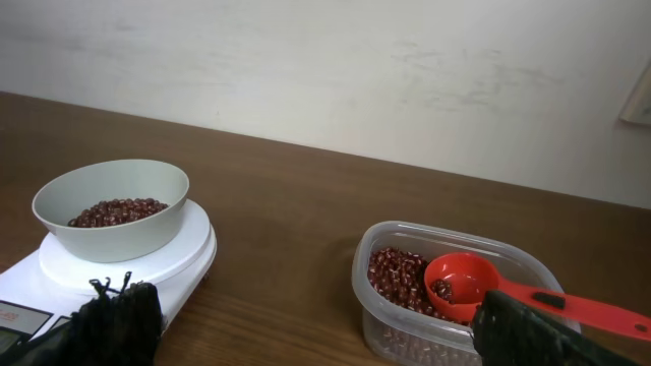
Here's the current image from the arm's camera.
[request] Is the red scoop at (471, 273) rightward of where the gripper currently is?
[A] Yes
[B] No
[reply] A
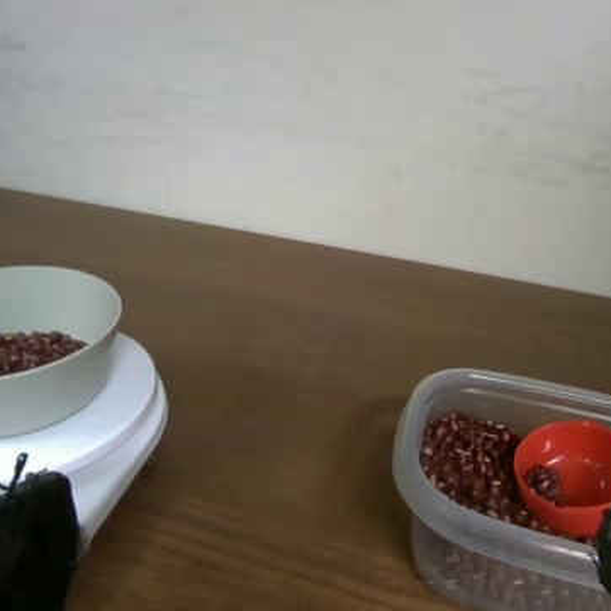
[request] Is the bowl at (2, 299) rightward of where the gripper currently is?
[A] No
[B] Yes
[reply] A
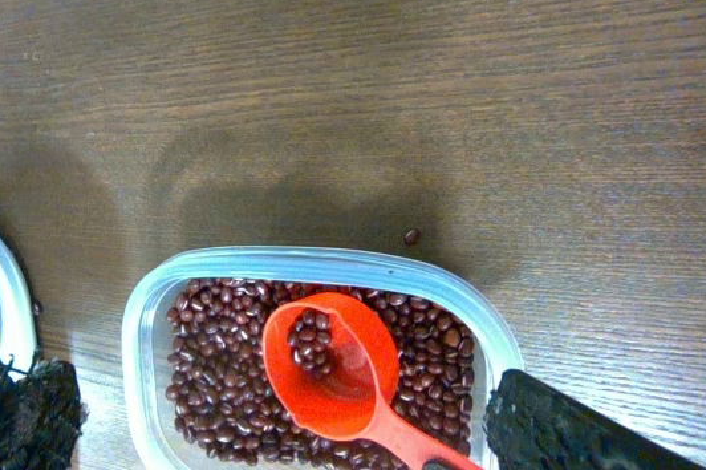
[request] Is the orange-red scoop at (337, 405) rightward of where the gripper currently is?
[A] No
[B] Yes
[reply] B
